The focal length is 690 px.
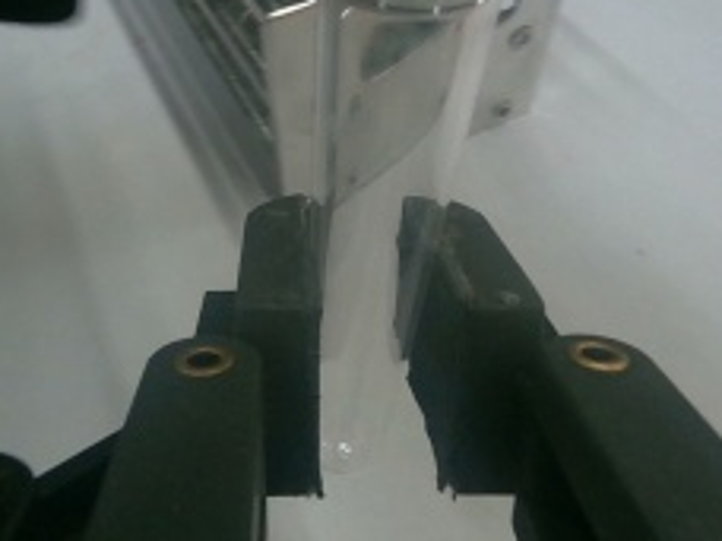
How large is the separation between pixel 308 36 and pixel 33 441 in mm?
135

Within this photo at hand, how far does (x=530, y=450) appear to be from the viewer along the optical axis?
78mm

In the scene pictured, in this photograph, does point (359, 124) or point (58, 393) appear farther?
point (58, 393)

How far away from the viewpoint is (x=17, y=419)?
189mm

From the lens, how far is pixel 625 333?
20.7cm

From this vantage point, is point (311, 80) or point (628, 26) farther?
point (628, 26)

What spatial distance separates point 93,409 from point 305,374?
0.14 metres

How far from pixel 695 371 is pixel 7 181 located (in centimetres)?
23.3

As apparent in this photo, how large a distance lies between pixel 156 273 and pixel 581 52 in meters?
0.19

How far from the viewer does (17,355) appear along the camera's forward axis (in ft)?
0.66

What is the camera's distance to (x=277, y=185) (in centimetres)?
23.2

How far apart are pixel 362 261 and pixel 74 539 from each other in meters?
0.04

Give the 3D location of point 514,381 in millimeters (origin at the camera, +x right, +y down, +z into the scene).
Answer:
(17, 13, 80)

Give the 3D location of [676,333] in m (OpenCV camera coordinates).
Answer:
(0.091, 0.018, 0.207)

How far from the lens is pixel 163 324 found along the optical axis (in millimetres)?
207

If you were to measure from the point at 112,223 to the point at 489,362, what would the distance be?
18.3 centimetres

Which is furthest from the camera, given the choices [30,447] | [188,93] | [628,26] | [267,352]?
[628,26]

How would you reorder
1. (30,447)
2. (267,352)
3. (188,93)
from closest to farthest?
(267,352) < (30,447) < (188,93)

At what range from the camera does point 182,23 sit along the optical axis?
293 mm

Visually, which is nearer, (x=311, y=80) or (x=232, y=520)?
(x=232, y=520)

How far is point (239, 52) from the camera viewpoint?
0.21 m

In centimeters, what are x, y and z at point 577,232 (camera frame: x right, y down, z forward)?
(7.0, -1.2, 22.9)

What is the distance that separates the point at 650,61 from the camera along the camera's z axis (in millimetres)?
278
